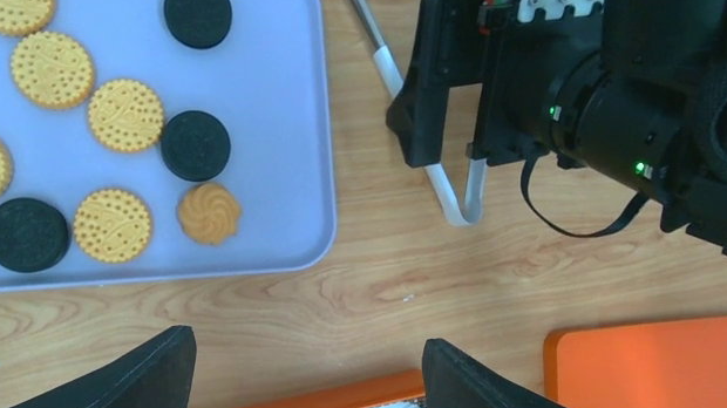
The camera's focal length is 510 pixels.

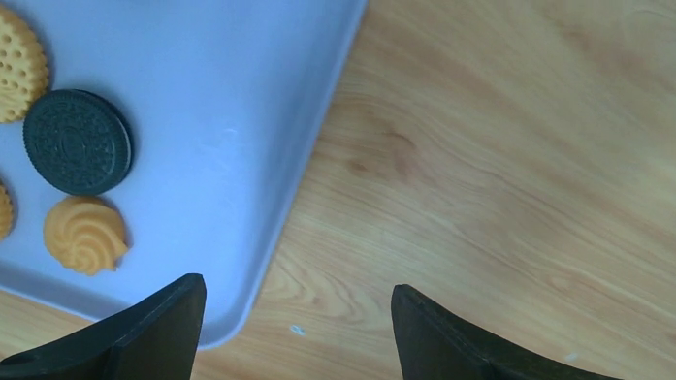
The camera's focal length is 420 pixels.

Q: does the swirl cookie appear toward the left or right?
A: left
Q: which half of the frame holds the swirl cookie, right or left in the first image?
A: left
